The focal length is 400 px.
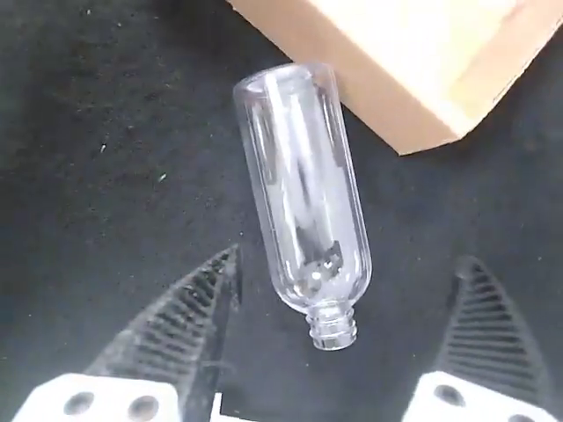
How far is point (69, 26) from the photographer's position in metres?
0.17

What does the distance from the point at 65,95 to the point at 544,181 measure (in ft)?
0.73

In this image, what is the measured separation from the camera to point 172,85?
0.18 m

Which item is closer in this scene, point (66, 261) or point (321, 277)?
point (321, 277)

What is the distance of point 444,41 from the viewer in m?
0.18

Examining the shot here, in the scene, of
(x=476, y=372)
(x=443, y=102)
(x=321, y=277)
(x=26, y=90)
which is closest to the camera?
(x=476, y=372)

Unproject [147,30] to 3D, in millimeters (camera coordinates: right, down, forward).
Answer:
(-57, -77, 176)

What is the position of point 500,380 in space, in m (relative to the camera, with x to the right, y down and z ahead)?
(0.044, 0.034, 0.078)

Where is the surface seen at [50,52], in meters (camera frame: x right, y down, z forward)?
(-0.097, -0.066, 0.172)

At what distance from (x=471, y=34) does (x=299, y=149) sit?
0.10 metres

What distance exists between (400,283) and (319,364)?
53 mm

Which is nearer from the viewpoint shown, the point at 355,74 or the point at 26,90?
the point at 355,74

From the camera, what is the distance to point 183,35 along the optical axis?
0.580ft

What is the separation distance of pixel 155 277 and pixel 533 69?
0.661ft

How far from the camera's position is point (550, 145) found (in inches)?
7.59

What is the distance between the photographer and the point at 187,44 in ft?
0.58

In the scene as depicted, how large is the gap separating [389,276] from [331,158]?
0.236 feet

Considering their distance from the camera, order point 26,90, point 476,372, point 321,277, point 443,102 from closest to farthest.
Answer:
point 476,372, point 443,102, point 321,277, point 26,90

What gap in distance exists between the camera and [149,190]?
0.578ft

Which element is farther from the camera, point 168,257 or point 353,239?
point 168,257

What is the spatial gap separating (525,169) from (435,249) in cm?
5.9

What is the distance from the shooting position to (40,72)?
172mm

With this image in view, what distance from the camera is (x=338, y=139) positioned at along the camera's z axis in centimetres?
15.1
